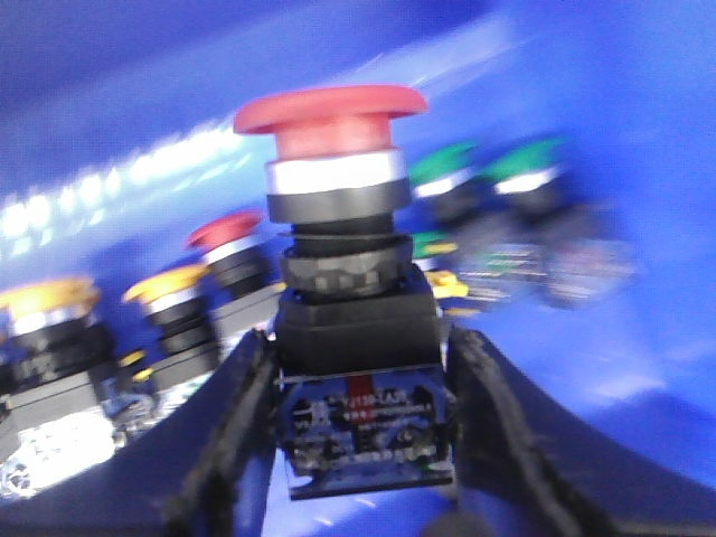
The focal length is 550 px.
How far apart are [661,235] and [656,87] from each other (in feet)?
0.21

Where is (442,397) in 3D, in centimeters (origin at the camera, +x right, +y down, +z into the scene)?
(1.7, 3.2, 11.5)

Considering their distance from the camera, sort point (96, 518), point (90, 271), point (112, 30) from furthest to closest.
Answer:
point (90, 271) > point (112, 30) > point (96, 518)

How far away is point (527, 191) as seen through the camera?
10.27 inches

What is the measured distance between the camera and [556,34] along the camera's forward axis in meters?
0.25

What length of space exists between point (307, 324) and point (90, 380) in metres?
0.15

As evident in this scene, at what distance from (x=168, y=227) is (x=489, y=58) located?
0.19 m

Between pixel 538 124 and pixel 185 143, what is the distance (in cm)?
18.8

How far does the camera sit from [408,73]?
30.0 centimetres

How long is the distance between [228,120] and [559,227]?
0.18 meters

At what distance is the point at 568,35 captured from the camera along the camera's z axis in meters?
0.24

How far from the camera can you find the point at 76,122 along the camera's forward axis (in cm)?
29.4

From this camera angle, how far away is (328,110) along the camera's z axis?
10.2 centimetres

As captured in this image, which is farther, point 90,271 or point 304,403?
point 90,271

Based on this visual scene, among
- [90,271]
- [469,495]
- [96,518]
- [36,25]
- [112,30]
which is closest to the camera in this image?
[96,518]

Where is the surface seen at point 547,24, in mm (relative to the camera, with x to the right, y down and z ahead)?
(86, -100, 252)

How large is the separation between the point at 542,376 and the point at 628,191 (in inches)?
4.00

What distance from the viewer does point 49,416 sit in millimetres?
221

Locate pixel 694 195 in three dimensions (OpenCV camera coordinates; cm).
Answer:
(12.2, -1.8, 20.2)

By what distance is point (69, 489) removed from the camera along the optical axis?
0.214ft

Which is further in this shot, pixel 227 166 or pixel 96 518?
pixel 227 166

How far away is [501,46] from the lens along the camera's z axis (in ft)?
0.98

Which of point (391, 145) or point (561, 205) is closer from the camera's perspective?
point (391, 145)
